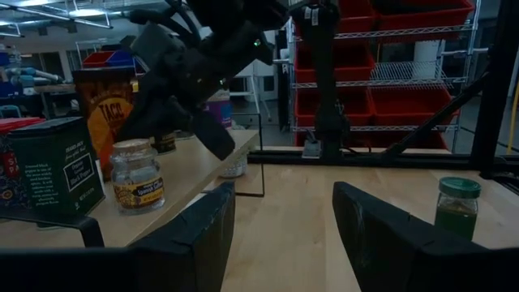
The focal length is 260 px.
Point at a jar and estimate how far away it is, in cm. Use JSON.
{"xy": [138, 182], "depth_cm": 21.4}
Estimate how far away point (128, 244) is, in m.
0.183
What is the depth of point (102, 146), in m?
0.283
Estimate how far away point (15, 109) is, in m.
2.911
